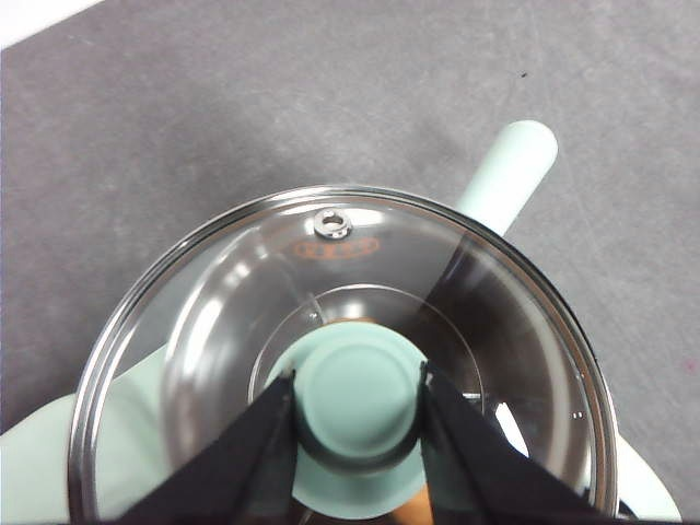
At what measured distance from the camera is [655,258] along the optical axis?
366 millimetres

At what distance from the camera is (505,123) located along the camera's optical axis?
0.41 metres

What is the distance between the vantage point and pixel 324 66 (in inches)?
16.58

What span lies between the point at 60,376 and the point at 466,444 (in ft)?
1.02

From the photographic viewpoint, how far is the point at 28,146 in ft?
1.24

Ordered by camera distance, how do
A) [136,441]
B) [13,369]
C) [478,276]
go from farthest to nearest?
[13,369] → [478,276] → [136,441]

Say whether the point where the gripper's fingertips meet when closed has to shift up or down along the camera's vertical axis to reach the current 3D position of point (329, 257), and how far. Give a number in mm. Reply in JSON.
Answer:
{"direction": "up", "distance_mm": 32}

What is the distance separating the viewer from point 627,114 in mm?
416

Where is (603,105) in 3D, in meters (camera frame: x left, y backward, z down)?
(-0.205, -0.418, -0.132)

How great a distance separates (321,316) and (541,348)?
0.264 feet

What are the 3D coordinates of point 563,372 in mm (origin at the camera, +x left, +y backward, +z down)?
(-67, -162, 36)

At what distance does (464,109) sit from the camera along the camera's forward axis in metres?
0.41

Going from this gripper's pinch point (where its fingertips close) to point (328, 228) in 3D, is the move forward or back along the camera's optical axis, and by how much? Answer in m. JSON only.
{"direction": "forward", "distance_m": 0.053}

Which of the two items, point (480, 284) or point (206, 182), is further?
point (206, 182)

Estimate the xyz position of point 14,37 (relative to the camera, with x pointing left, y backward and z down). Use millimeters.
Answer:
(285, -410, -187)

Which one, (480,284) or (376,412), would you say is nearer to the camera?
(376,412)

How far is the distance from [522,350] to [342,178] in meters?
0.24

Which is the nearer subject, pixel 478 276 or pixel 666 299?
pixel 478 276

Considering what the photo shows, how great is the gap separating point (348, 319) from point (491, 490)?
0.391 ft

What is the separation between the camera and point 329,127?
1.303 ft

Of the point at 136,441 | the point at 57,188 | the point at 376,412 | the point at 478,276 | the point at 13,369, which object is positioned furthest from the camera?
the point at 57,188

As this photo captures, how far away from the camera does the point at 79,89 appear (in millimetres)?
400

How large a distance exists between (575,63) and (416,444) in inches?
16.71

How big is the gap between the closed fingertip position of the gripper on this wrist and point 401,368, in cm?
1.7

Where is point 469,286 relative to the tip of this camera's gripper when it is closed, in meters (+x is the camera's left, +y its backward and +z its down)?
(-0.039, -0.057, -0.021)

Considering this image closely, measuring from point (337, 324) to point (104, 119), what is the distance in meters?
0.35

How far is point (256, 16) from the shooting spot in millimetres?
439
